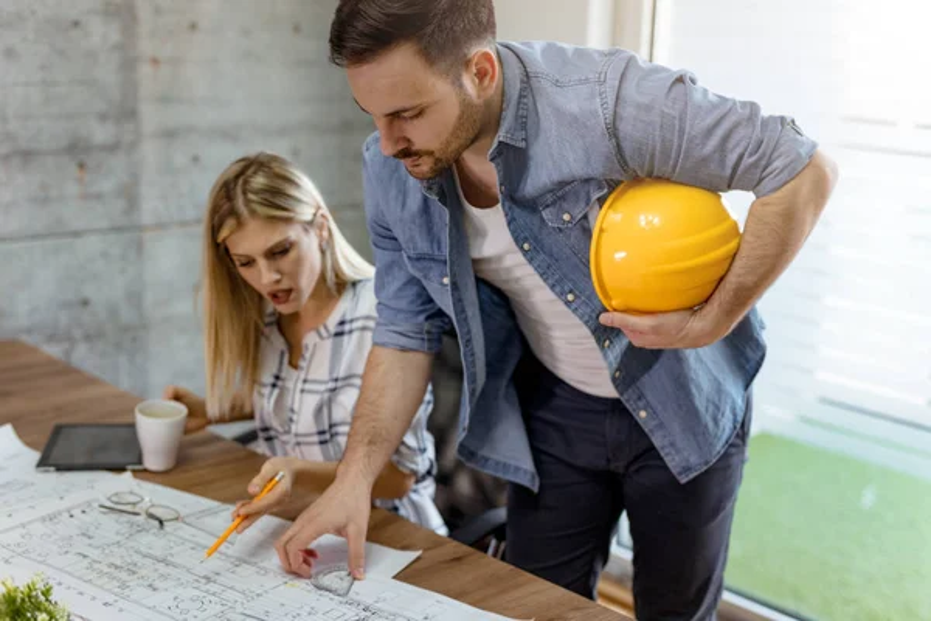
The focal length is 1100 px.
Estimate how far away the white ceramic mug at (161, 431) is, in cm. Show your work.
Opposite edges: (161, 398), (161, 472)
Physical span ≈ 12.6 cm
Span in pixels = 472 - 398 = 74 px
Distance = focal length × physical span / span in pixels = 1100 × 12.6 / 74 = 187.3 cm
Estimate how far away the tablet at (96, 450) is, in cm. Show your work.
Opposite edges: (42, 450), (141, 450)
Physical span ≈ 17.4 cm
Span in pixels = 141 - 42 = 99 px
Distance = focal length × physical span / span in pixels = 1100 × 17.4 / 99 = 193.3 cm
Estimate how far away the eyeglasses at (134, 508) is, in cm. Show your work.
Opposite edges: (107, 497), (179, 519)
Physical span ≈ 12.0 cm
Span in pixels = √((179 - 107)² + (519 - 497)²) = 75 px
Distance = focal length × physical span / span in pixels = 1100 × 12.0 / 75 = 176.0 cm
